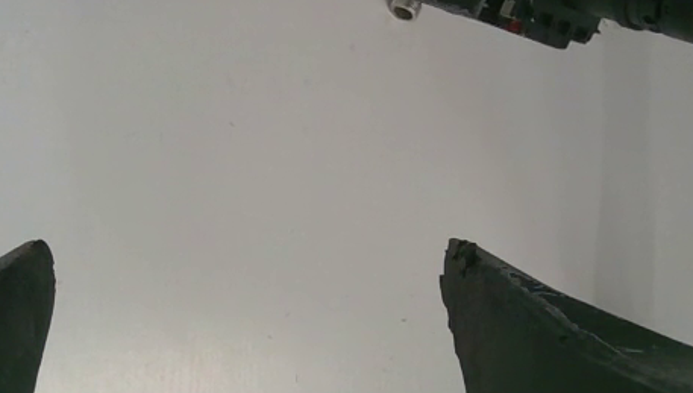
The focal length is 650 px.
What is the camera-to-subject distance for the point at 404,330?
481 millimetres

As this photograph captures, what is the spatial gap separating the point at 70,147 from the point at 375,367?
26.0 centimetres

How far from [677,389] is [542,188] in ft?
1.673

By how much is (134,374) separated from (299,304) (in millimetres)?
115

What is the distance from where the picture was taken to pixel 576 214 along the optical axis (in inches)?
23.64

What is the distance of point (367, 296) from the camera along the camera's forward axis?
1.502ft

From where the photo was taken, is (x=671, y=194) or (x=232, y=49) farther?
(x=671, y=194)

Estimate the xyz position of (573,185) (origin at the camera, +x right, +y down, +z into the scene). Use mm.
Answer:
(193, -10, 594)

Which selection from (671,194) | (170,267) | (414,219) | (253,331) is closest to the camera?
(170,267)

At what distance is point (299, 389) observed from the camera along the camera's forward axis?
16.81 inches

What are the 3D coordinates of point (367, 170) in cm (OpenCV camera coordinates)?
(1.3, -1.8, 45.1)

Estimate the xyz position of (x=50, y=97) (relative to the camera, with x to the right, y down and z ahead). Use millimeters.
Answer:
(-152, -51, 316)

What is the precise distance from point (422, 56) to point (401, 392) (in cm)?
24.1

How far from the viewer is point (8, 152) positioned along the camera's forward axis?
30.5 cm

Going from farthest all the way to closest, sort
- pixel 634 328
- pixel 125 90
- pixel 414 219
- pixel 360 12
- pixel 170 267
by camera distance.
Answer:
pixel 414 219, pixel 360 12, pixel 170 267, pixel 125 90, pixel 634 328

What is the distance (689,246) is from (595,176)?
7.16 inches

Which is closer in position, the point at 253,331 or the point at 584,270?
the point at 253,331

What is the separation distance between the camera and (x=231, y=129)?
0.383 m

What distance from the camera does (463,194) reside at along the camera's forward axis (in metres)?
0.510

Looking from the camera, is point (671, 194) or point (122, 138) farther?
point (671, 194)

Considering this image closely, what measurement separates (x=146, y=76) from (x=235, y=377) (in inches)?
7.40

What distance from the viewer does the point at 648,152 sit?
0.664 meters

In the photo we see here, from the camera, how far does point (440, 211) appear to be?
496 mm
